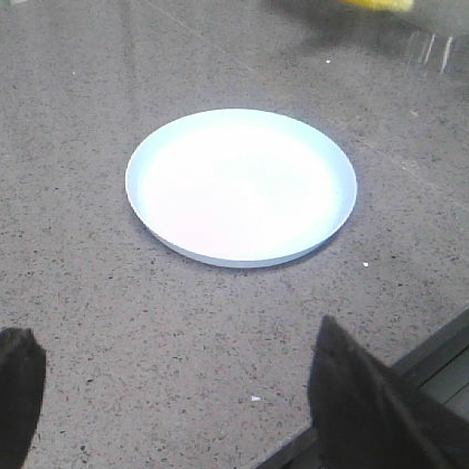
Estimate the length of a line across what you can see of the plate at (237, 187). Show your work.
Actual size ≈ 17.9 cm
Opposite edges: (125, 188), (356, 188)
Size in pixels = 356 - 125 = 231 px
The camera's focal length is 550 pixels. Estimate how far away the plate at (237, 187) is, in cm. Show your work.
Depth = focal length * actual size / size in pixels = 550 * 17.9 / 231 = 42.6 cm
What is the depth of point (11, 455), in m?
0.099
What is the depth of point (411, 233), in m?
0.410
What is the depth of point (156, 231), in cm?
39.4
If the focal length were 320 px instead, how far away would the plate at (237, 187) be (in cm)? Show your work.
Depth = focal length * actual size / size in pixels = 320 * 17.9 / 231 = 24.8 cm
